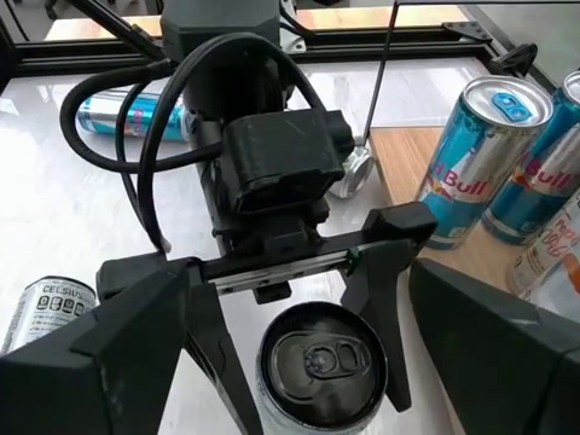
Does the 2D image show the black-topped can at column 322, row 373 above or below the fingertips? In the 2D image, the black-topped can at column 322, row 373 is below the fingertips.
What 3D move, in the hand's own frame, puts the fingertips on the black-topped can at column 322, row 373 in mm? Approximately 14 millimetres right, 60 millimetres down and 30 millimetres forward.
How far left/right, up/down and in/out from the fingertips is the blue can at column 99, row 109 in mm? It's 203 millimetres left, 13 millimetres up and 376 millimetres forward.
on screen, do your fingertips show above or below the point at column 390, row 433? The fingertips appear above the point at column 390, row 433 in the picture.
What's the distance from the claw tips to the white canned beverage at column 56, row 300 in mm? About 250 millimetres.
